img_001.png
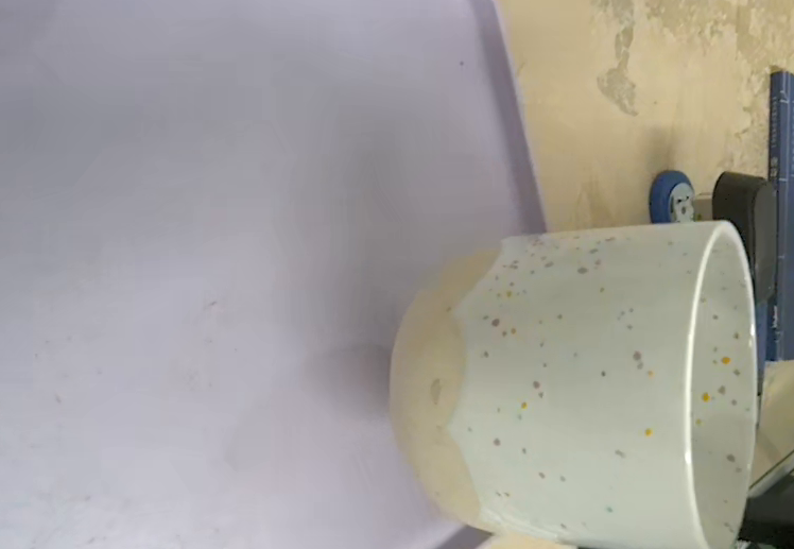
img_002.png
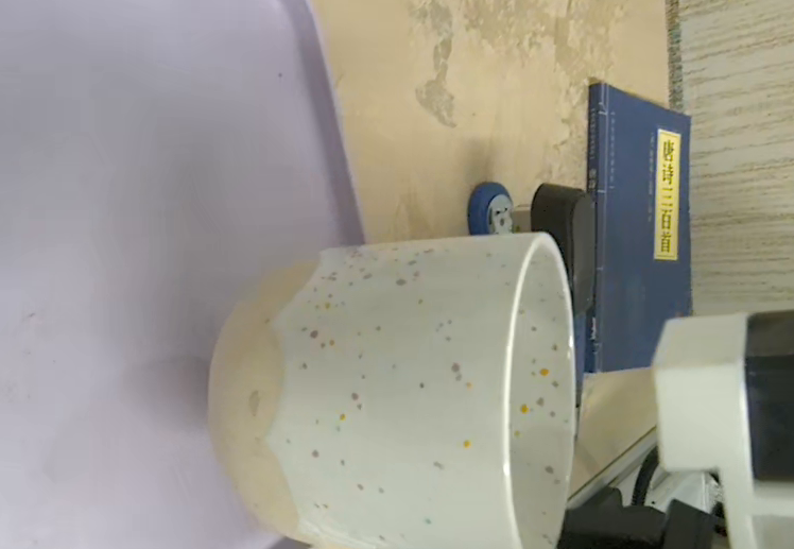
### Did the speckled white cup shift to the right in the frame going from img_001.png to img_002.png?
No

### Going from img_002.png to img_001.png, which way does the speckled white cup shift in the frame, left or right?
Right

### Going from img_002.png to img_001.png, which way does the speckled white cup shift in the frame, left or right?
Right

